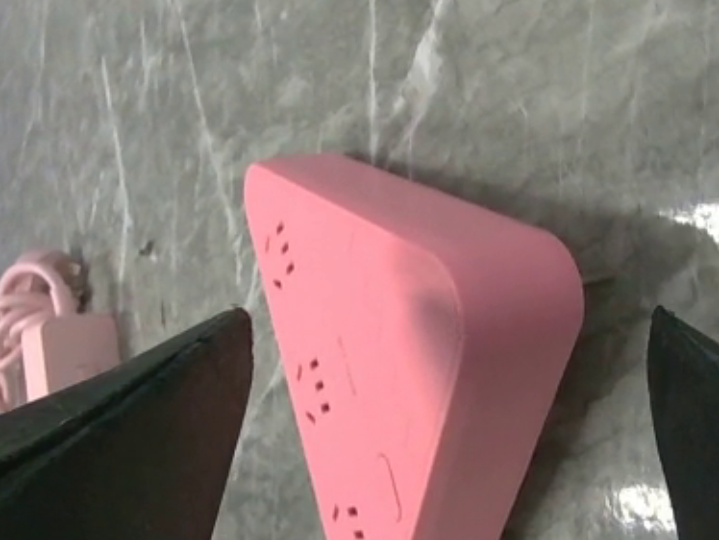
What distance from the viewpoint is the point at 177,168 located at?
37.8 cm

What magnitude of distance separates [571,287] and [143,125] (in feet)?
1.017

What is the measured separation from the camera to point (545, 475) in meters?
0.197

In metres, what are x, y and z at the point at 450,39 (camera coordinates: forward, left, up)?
(0.213, -0.026, 0.066)

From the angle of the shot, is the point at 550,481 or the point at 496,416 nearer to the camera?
the point at 496,416

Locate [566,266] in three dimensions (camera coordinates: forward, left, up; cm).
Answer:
(15.4, -4.3, 0.1)

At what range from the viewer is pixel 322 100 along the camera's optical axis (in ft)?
0.884

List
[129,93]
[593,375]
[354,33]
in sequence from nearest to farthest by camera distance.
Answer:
[593,375] < [354,33] < [129,93]

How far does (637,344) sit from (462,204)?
5.3cm

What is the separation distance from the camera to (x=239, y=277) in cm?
33.4

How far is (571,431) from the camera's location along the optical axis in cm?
18.8

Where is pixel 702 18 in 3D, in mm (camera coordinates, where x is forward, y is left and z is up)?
(148, -72, 53)

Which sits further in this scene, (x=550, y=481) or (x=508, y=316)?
(x=550, y=481)

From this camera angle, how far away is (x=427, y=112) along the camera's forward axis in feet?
0.733

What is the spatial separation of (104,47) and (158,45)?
0.081m

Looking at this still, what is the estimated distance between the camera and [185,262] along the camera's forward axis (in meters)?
0.380

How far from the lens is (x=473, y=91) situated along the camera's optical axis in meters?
0.207

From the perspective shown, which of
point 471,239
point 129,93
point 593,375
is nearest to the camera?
point 471,239

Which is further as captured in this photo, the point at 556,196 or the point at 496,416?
the point at 556,196

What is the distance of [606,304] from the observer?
176 mm

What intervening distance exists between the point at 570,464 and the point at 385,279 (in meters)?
0.070

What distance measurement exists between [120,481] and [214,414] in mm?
33

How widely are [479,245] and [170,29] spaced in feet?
0.894
